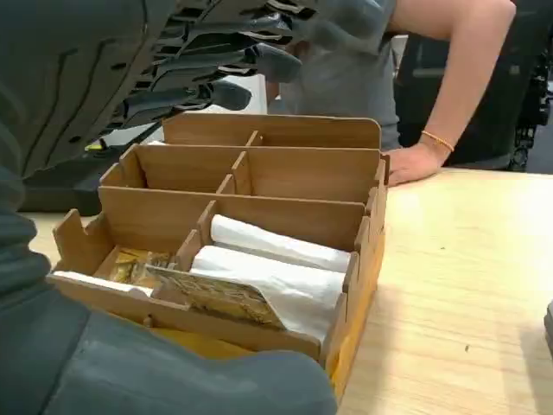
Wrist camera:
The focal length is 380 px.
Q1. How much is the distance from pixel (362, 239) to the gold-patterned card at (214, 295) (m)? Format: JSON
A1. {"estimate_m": 0.083}

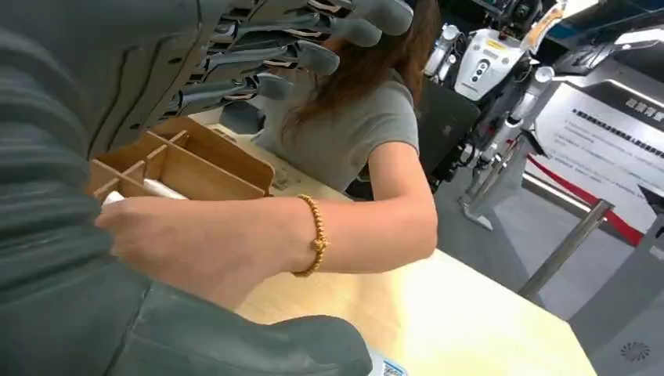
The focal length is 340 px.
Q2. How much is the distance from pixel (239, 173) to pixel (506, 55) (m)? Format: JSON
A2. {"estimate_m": 1.739}

